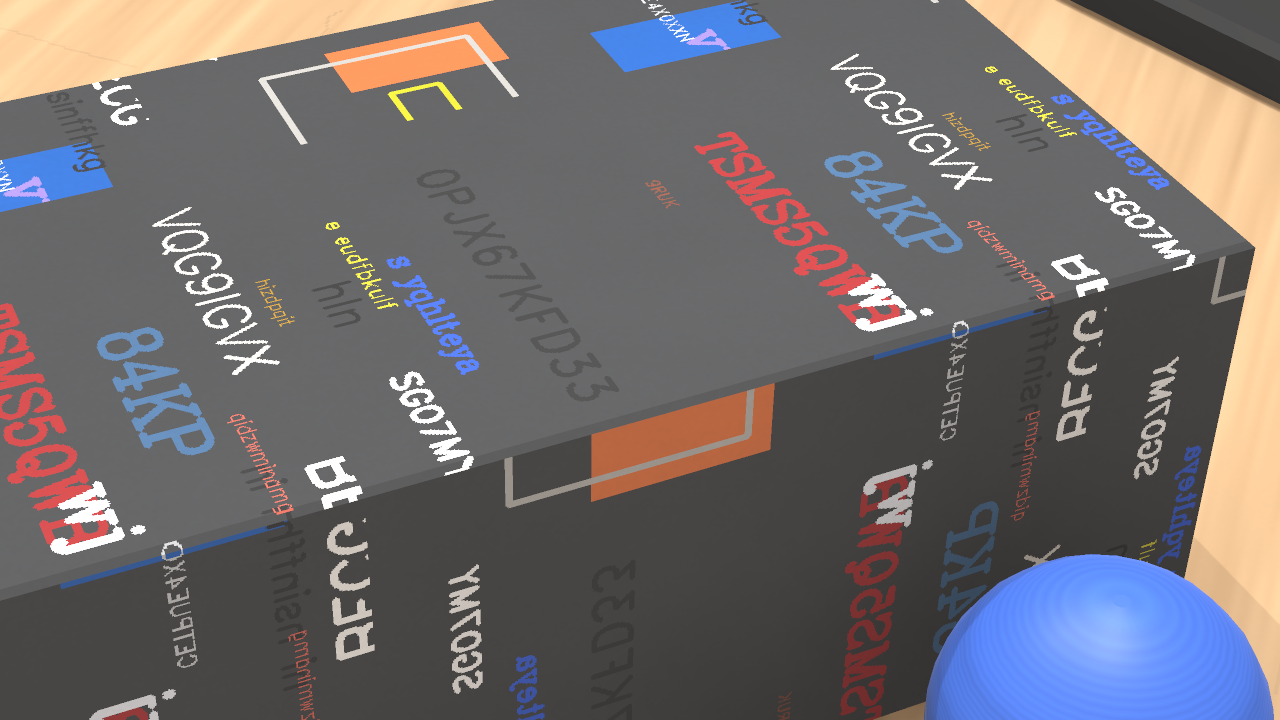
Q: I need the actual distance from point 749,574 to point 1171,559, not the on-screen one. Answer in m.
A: 0.072
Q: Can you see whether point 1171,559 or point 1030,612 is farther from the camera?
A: point 1171,559
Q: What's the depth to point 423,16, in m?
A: 0.343
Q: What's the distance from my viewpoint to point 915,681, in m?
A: 0.322
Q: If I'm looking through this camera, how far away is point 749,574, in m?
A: 0.294
